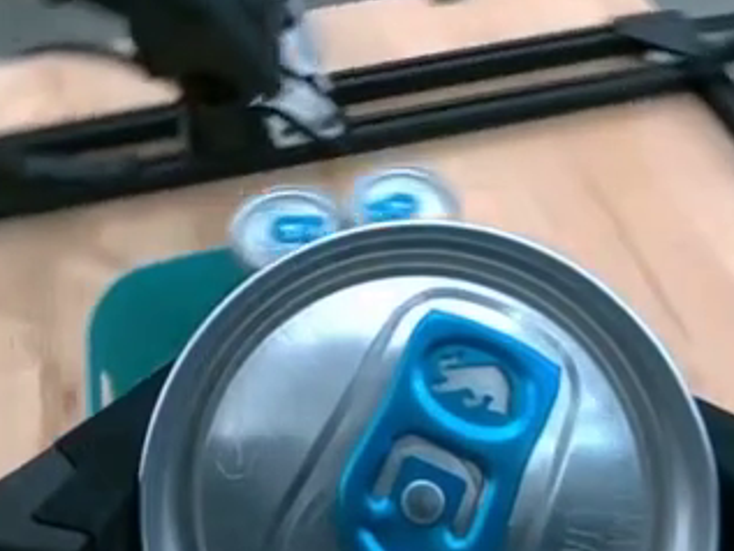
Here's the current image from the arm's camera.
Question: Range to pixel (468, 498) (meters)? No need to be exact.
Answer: About 0.07m

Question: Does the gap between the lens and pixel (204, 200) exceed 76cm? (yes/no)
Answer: No

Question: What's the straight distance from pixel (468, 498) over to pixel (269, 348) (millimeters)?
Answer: About 25mm

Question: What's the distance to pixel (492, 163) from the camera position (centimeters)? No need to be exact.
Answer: About 57cm

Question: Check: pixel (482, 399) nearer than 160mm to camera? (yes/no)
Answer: Yes

